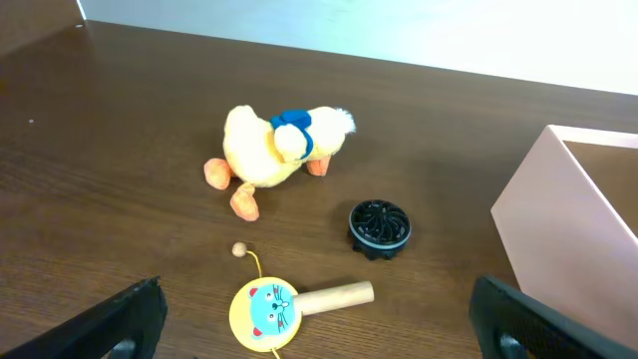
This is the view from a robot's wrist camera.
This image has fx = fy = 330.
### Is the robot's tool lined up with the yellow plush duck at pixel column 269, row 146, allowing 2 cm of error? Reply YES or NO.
NO

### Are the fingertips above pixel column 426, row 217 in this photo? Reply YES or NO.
NO

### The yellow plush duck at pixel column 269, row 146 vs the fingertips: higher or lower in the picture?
higher

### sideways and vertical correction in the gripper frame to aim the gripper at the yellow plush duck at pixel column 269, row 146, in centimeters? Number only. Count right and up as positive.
(-4.3, -2.5)

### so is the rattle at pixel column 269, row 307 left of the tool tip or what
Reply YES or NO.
YES

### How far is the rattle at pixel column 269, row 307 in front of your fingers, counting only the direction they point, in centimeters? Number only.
8.9

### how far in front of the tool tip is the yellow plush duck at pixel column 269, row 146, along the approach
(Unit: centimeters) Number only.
19.3

